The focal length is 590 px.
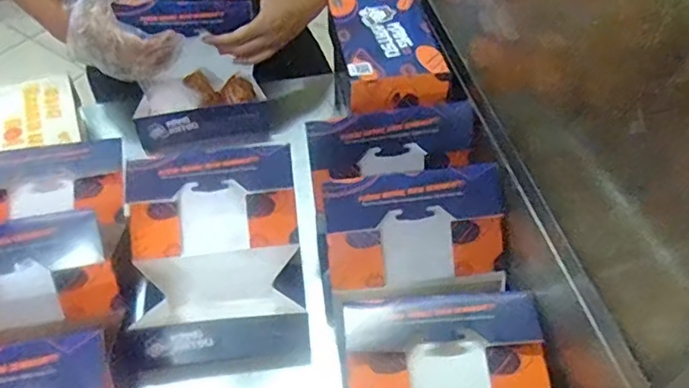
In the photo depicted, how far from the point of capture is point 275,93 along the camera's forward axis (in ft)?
3.193

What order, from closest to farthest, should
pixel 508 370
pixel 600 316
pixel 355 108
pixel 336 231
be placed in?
pixel 600 316 < pixel 508 370 < pixel 336 231 < pixel 355 108

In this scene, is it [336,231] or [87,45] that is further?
[87,45]

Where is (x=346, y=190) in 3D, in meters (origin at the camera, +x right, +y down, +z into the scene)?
(0.002, -0.003, 0.574)

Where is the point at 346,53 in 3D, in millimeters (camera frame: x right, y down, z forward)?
(3, -158, 665)

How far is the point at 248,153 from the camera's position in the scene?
2.060 ft

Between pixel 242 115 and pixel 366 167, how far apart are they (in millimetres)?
266

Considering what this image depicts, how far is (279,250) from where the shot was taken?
622 mm

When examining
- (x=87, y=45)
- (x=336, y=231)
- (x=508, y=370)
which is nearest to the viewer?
(x=508, y=370)

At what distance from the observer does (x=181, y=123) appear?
791 mm

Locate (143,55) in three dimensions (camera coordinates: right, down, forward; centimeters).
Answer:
(-25.6, -17.6, 74.6)

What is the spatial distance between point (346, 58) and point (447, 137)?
144mm

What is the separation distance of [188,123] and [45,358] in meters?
0.400

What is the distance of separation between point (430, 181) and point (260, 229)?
0.185 m

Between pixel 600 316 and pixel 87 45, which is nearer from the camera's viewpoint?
pixel 600 316

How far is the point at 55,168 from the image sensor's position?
66.0 centimetres

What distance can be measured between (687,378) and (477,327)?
197 millimetres

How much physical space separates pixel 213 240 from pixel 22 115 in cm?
35.2

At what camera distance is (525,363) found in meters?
0.518

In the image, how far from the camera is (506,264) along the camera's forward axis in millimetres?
604

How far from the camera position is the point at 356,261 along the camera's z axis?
580 mm

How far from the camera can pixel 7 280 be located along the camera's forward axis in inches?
20.93

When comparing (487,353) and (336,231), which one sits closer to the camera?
(487,353)
